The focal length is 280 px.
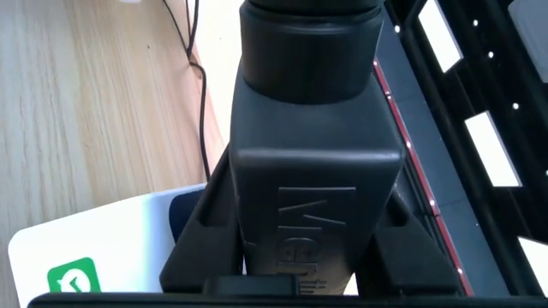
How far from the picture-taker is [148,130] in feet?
0.783

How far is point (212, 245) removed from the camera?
72mm

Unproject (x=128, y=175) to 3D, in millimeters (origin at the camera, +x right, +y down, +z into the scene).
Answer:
(-102, 14, 194)

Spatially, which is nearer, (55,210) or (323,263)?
(323,263)

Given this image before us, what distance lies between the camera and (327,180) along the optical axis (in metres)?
0.057

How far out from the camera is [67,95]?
164mm

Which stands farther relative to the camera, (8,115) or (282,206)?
(8,115)

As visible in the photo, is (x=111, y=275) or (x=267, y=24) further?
(x=111, y=275)

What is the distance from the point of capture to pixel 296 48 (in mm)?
54

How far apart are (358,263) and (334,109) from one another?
0.162 feet

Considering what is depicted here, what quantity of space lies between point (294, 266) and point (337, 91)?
0.171 feet

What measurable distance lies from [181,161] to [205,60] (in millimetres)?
284

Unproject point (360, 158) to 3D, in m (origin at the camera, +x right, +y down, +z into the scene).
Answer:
(0.017, 0.001, 0.055)

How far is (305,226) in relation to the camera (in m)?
0.068

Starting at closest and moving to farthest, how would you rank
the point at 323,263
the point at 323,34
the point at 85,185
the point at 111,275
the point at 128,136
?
1. the point at 323,34
2. the point at 323,263
3. the point at 111,275
4. the point at 85,185
5. the point at 128,136

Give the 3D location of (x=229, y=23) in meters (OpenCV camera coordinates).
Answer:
(-0.084, -0.249, 0.518)

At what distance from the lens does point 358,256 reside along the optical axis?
79mm

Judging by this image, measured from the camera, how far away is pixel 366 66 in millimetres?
60

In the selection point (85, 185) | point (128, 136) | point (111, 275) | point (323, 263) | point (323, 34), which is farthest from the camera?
point (128, 136)

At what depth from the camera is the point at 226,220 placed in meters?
0.082

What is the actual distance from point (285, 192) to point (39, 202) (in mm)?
134

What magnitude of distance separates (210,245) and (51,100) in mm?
144

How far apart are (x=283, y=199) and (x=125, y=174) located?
0.549 ft
